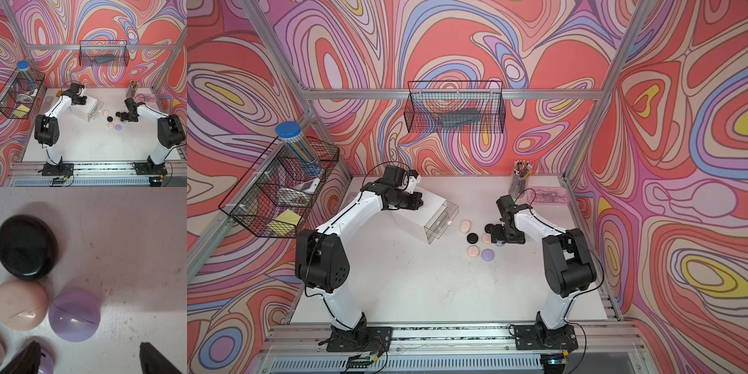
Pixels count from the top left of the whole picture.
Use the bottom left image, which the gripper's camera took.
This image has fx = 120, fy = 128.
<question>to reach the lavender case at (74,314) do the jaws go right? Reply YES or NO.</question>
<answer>NO.</answer>
